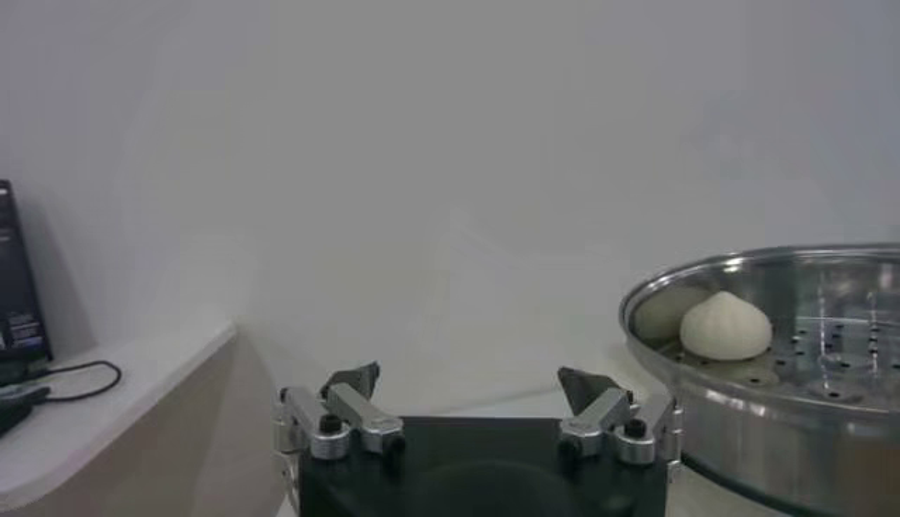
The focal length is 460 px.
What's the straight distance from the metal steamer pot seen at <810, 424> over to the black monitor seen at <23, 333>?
approx. 86.9cm
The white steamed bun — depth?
approx. 42.0cm
